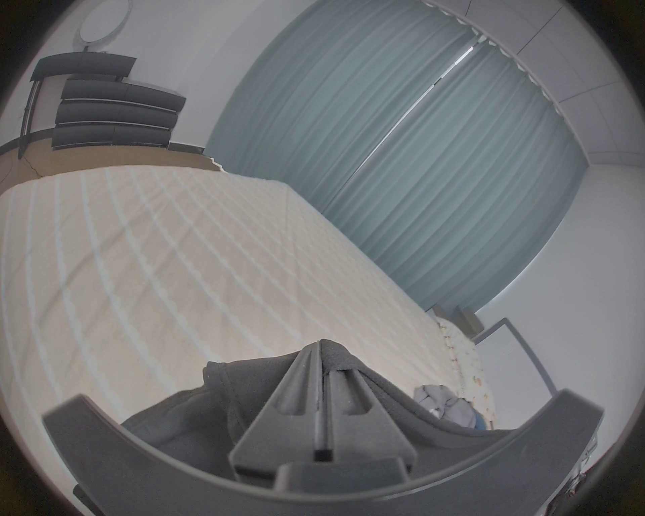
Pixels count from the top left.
Q1. Quick check: how far is the spot at pixel (354,237) from the spot at pixel (403,153)? In centimeters, please. Return JSON.
A1. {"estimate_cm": 78.1}

Q2. Guess how far the spot at pixel (428,234) is from the lens. In centimeters, please. Return JSON.
A2. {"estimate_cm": 125.3}

Q3. Report the depth value at the spot at pixel (299,190). In centimeters, please. Return JSON.
A3. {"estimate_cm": 145.6}

Q4. Tell me the distance between the camera and the spot at pixel (393,289). In centimeters, please. Return JSON.
A4. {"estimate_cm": 98.7}

Q5. Depth-wise, which is further back, the spot at pixel (354,237) or the spot at pixel (347,240)? Return JSON.
A5. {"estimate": "spot at pixel (354,237)"}

Q6. Quick one: depth of the spot at pixel (461,197)? In centimeters, please. Return JSON.
A6. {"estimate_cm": 108.3}

Q7. What's the range from the camera to the spot at pixel (403,153)? In centimeters, please. Return JSON.
A7. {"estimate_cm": 112.3}

